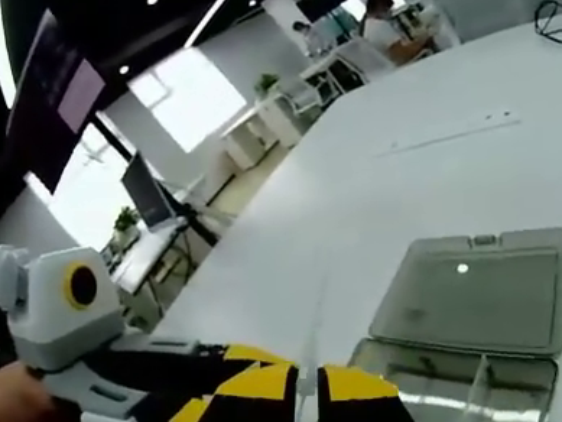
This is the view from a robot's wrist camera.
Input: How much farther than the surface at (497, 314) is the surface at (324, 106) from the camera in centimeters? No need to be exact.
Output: 339 centimetres
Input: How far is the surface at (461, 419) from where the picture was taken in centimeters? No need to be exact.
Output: 15 centimetres
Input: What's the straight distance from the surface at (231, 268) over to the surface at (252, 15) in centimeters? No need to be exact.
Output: 665 centimetres
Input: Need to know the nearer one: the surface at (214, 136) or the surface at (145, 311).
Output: the surface at (145, 311)
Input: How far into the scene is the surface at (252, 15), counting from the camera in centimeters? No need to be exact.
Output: 564 centimetres
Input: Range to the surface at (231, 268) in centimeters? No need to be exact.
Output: 64 centimetres
